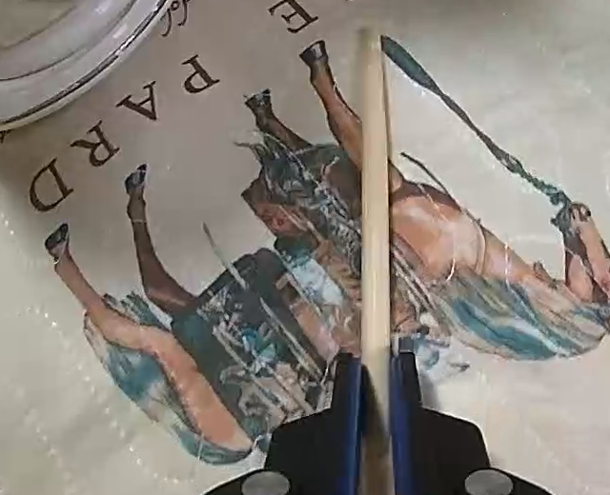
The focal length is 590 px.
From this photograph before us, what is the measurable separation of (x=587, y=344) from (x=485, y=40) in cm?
8.6

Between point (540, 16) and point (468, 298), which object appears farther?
point (540, 16)

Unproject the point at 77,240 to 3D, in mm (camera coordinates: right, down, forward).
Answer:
(-59, -2, 144)

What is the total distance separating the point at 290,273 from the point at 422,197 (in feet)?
0.119

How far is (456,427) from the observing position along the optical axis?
9.5 centimetres

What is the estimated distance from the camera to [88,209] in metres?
0.146

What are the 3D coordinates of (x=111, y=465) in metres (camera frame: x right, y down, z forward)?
(-0.046, 0.051, 0.126)

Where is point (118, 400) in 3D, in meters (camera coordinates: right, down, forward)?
(-0.044, 0.036, 0.131)

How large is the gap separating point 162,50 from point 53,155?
0.043m

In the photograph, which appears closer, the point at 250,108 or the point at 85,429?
the point at 85,429

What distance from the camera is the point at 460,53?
150mm

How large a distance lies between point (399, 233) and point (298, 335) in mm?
33

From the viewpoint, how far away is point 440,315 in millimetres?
129

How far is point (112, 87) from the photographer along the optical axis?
0.156 metres

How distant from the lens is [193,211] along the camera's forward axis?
0.468 feet

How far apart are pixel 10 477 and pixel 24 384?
2.4 centimetres

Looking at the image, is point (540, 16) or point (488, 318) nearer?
point (488, 318)

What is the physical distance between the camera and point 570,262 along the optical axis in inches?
5.11

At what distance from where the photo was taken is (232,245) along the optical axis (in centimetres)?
13.9

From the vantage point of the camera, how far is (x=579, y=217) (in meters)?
0.133

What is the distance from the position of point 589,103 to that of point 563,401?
0.080 m
